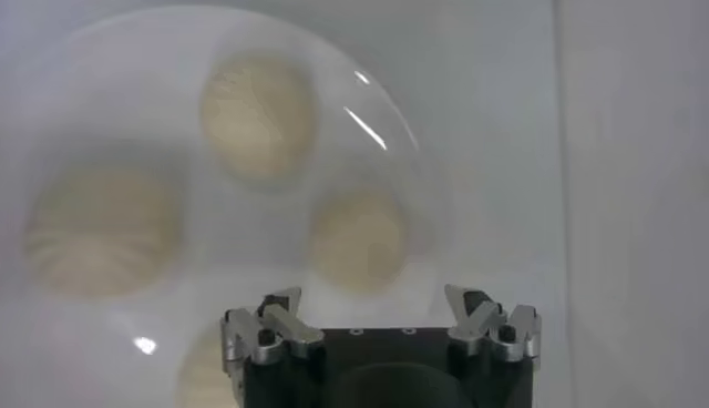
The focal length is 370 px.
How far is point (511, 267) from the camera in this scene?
36.6 cm

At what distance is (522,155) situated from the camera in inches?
14.75

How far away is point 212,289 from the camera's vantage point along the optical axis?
0.26 meters

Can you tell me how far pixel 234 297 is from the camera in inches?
10.28

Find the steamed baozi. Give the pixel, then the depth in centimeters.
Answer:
[258, 116], 26.8 centimeters

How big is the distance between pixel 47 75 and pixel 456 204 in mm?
312

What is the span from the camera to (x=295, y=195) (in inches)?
11.02

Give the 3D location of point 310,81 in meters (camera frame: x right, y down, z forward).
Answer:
(-0.035, -0.098, 0.278)

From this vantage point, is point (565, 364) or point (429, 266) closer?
point (429, 266)

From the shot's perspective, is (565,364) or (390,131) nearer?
(390,131)

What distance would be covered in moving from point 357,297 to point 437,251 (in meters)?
0.09

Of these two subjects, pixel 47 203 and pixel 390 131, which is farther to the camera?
pixel 390 131

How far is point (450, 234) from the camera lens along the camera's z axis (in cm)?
33.5

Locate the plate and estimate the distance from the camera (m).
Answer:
[431,210], 0.324 m

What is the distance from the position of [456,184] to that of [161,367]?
0.909 ft

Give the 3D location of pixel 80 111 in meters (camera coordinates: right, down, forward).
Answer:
(-0.171, -0.061, 0.223)

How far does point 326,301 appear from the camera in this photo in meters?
0.29

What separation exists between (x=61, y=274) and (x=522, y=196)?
15.15 inches

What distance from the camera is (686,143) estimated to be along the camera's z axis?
309mm
